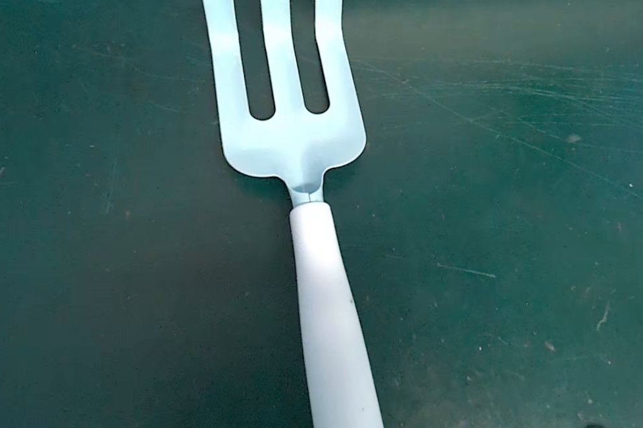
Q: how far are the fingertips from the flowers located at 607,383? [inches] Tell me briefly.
I can't spot any flowers.
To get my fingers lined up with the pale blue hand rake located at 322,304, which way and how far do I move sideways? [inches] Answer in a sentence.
Compared with the fingertips, the pale blue hand rake located at 322,304 sits off to the side by 0.5 inches to the left.
